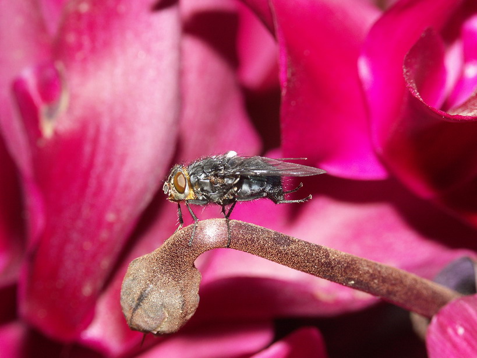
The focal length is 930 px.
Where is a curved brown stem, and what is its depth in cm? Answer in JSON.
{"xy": [179, 277], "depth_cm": 6.8}
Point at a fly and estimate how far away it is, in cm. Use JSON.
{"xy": [231, 183], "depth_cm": 6.9}
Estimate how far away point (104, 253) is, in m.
0.092
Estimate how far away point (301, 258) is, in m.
0.069
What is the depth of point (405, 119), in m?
0.084
